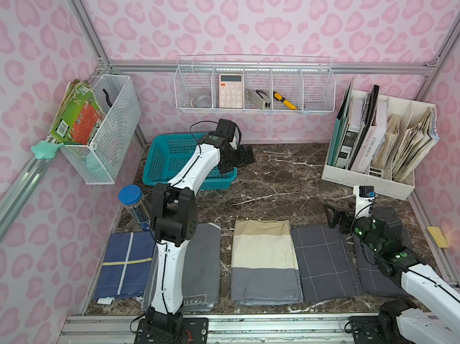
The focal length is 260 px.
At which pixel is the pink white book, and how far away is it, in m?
(364, 157), 1.010 m
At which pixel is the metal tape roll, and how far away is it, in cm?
(204, 102), 98.7 cm
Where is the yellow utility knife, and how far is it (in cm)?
(290, 105), 99.0 cm
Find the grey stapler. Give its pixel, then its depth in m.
(261, 101), 0.913 m
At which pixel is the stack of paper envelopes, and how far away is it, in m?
(412, 146), 0.937 m
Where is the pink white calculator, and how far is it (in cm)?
(230, 97), 96.8 cm
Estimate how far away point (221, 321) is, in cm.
78.0
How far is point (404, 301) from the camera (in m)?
0.68
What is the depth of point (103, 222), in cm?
98.0
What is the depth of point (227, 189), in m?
1.07
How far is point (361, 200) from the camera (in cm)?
73.4
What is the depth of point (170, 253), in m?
0.61
